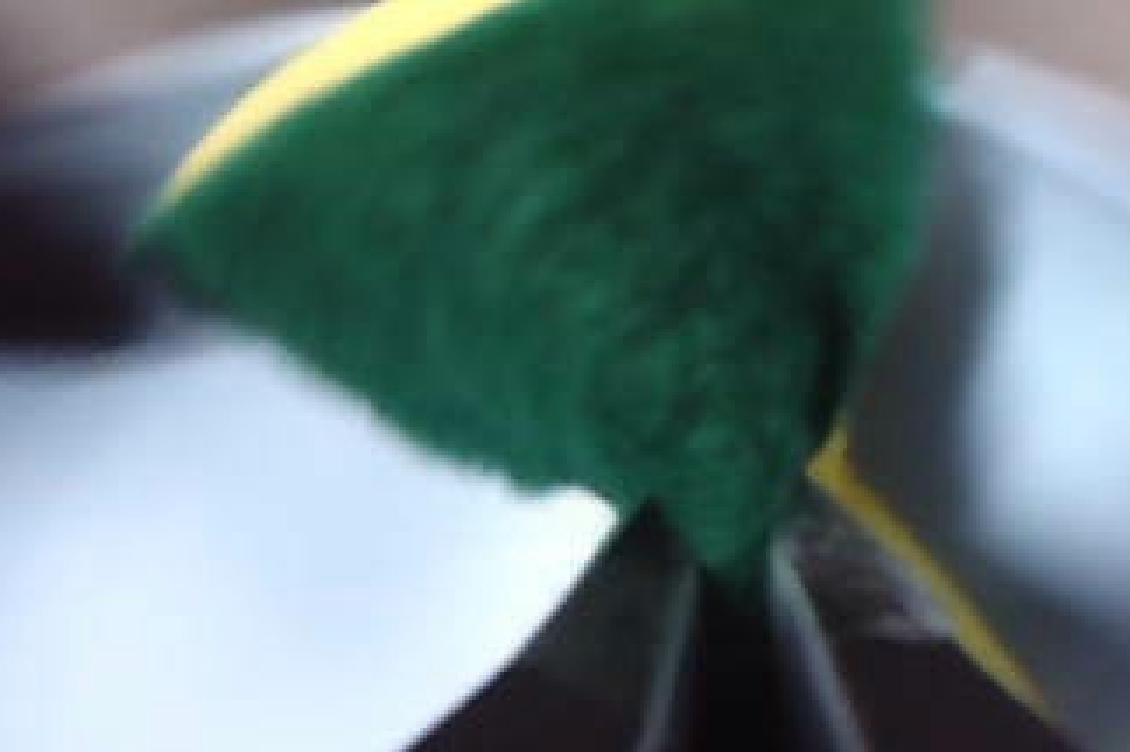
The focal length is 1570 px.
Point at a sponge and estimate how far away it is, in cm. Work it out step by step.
Position in the image: (578, 204)
Endpoints: (335, 33), (889, 302)
Size in pixels = sqrt((889 - 335)^2 + (302 - 33)^2) = 616 px
Actual size: about 5.8 cm
Depth = focal length * actual size / size in pixels = 1570 * 5.8 / 616 = 14.8 cm
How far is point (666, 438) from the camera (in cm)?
13.0
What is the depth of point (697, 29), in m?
0.14
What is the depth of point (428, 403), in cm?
14.4
